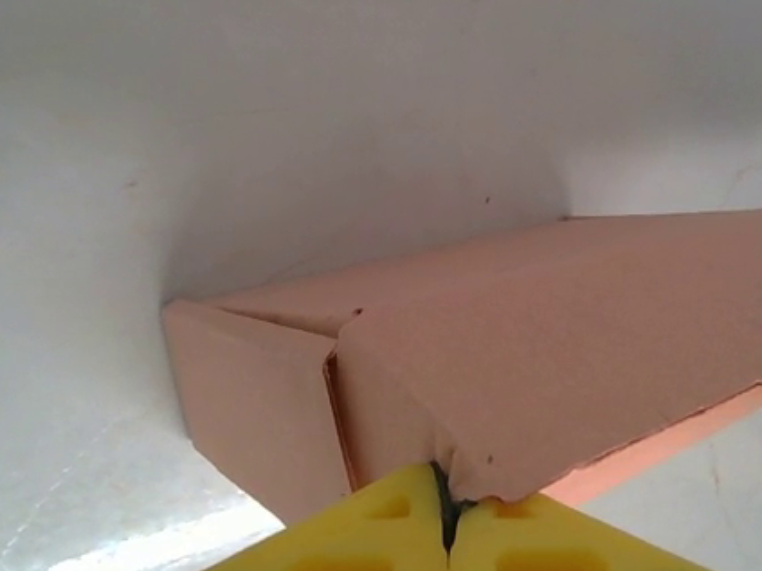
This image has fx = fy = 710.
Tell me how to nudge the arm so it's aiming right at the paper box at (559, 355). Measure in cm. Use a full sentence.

In the plane at right angles to the fingers, the tool must move to align with the paper box by 1.7 centimeters right and 0.9 centimeters up.

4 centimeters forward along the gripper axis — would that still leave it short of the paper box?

No.

